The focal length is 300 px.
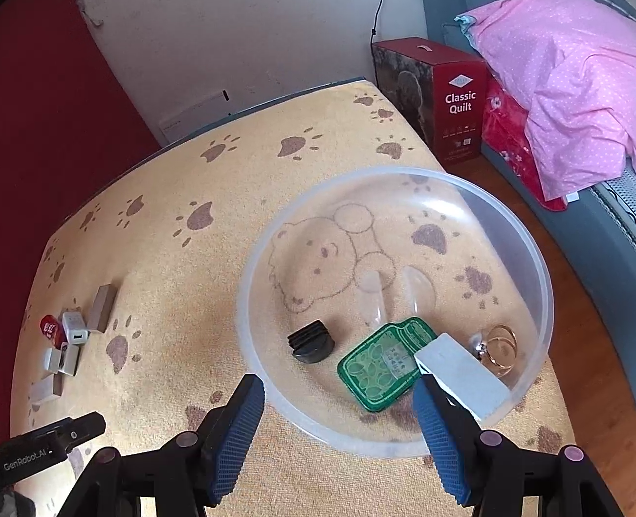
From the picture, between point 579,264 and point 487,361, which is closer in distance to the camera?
point 487,361

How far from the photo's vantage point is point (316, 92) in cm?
45.4

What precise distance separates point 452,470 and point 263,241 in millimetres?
210

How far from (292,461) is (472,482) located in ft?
0.52

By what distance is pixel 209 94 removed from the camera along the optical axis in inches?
52.78

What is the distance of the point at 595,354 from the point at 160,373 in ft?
3.79

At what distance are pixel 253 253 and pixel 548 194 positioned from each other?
1.07 m

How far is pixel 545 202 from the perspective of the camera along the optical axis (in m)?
0.86

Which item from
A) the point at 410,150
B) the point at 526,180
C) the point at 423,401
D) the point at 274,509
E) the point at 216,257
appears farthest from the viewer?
the point at 526,180

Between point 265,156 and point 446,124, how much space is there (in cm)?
104.5

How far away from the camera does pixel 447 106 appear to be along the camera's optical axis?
1.04 m

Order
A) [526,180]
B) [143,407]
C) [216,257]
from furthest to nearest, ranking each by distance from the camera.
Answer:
[526,180], [216,257], [143,407]

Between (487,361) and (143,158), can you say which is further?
(143,158)

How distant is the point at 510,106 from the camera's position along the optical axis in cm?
94.5

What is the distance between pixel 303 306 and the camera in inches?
9.33

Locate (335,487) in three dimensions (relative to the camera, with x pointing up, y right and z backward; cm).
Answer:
(-14.8, 0.9, -15.5)

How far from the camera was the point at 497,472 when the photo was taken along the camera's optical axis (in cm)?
5.0

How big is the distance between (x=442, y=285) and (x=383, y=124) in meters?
0.24

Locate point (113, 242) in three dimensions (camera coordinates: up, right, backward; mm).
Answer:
(34, -303, -373)

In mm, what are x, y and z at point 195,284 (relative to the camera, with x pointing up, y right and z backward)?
(-23, -121, -280)

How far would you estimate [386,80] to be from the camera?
4.141ft

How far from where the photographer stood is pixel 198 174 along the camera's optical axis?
390 mm

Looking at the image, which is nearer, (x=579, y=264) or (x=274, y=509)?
(x=274, y=509)
